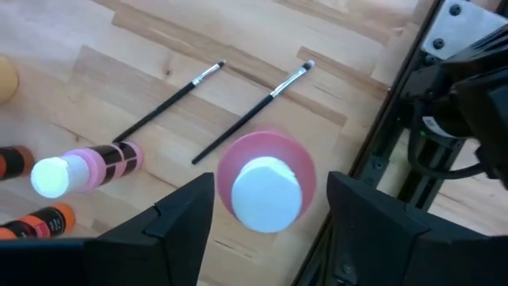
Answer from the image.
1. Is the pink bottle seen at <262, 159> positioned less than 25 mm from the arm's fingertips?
yep
